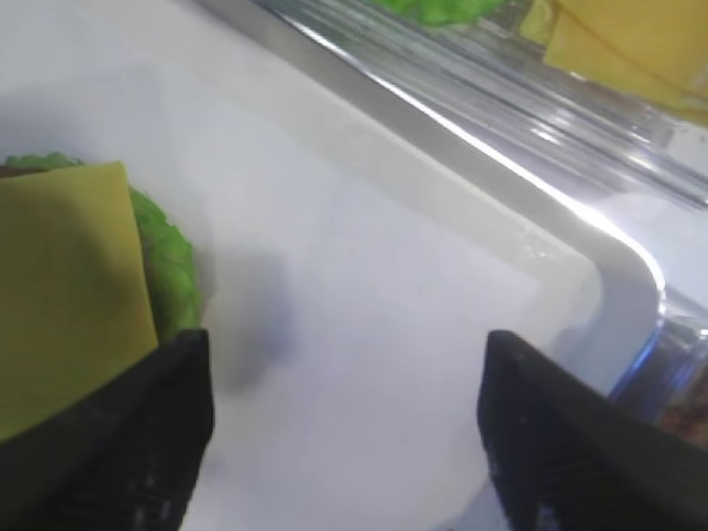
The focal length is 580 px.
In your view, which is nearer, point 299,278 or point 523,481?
point 523,481

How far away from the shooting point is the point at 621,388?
0.226m

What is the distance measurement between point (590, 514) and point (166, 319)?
166 millimetres

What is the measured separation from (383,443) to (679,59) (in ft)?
0.586

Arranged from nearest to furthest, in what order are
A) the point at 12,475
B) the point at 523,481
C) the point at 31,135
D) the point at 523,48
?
the point at 12,475 → the point at 523,481 → the point at 523,48 → the point at 31,135

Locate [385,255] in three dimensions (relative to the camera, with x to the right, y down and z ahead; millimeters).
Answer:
(13, -4, 239)

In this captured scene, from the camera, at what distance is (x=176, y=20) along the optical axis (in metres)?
0.226

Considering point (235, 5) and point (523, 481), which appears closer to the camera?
point (523, 481)

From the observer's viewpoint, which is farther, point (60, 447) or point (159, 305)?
point (159, 305)

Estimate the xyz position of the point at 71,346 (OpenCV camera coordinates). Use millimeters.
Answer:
(-95, 27, 198)

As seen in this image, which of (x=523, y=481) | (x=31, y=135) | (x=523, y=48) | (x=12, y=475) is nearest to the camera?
(x=12, y=475)

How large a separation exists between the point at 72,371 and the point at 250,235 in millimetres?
81

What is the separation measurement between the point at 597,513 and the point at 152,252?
0.560 ft

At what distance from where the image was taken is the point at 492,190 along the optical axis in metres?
0.233

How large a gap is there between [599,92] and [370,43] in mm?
84

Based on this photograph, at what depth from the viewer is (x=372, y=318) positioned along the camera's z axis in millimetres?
242

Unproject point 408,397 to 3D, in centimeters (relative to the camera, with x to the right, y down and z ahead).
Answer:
(2.3, 5.5, 24.6)

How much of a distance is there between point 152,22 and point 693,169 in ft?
0.730

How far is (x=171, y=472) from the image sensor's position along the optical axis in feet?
0.326

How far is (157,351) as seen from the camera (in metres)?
0.105

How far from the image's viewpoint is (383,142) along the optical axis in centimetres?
23.3

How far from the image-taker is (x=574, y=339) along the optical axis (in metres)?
0.245

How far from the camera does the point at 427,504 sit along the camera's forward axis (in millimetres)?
252
